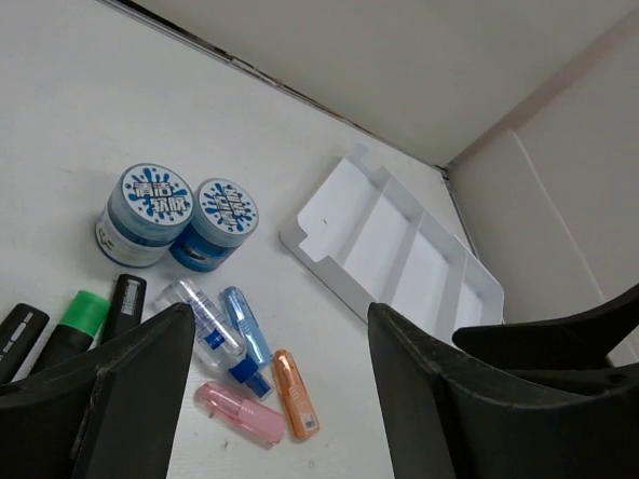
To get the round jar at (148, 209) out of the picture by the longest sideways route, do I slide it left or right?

right

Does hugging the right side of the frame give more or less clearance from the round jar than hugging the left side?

more

